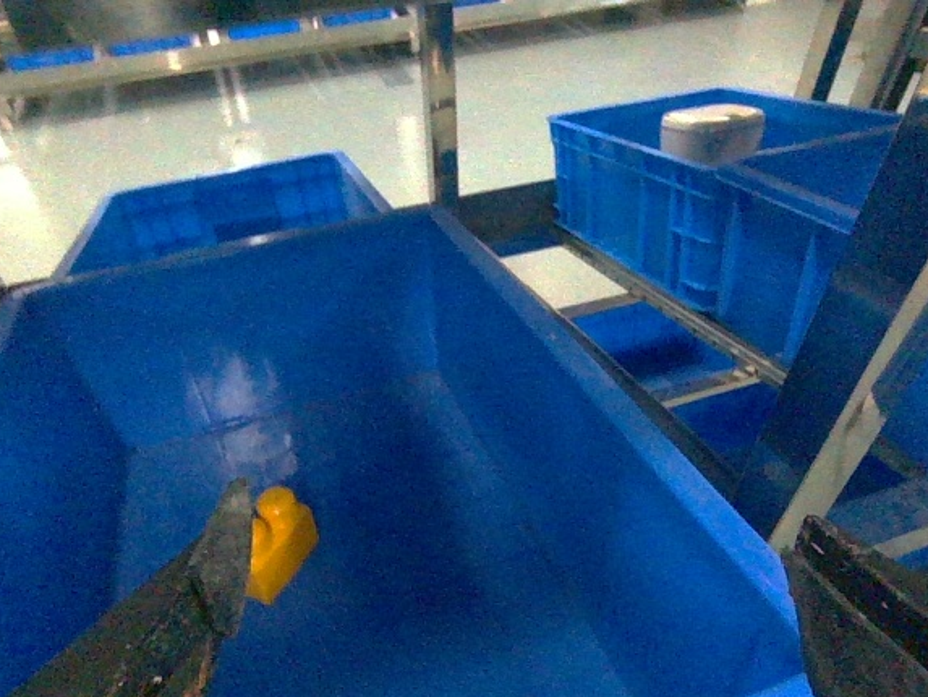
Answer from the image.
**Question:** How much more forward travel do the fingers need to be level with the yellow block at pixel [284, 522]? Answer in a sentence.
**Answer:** The approach-axis offset between the TCP and the yellow block at pixel [284, 522] is 28.1 centimeters.

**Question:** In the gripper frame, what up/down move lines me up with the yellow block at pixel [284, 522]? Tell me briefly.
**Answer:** Move 23.8 centimeters down.

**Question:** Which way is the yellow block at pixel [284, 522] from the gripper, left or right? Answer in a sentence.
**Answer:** Measured against the claw, the yellow block at pixel [284, 522] lies left.

